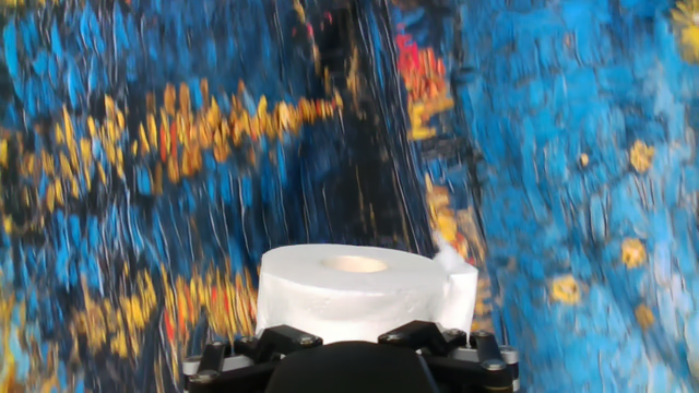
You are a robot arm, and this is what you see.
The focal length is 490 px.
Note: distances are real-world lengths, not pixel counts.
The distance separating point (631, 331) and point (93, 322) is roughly 44.0 centimeters.
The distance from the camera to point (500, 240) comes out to 40.5 centimeters.
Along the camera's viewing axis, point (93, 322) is 38.8 centimeters out.
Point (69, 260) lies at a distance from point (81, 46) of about 16.4 centimeters.
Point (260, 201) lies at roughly 39.0 centimeters from the camera.
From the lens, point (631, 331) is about 41.8 centimeters away.
